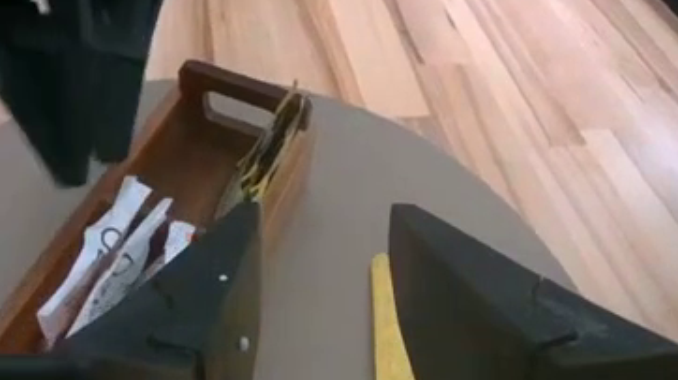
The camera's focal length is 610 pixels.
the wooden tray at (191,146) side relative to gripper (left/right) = left
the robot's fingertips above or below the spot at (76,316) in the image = above
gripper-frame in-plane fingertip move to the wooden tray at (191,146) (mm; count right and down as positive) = (-55, 67)
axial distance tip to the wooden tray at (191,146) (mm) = 199
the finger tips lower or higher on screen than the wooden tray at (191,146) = lower
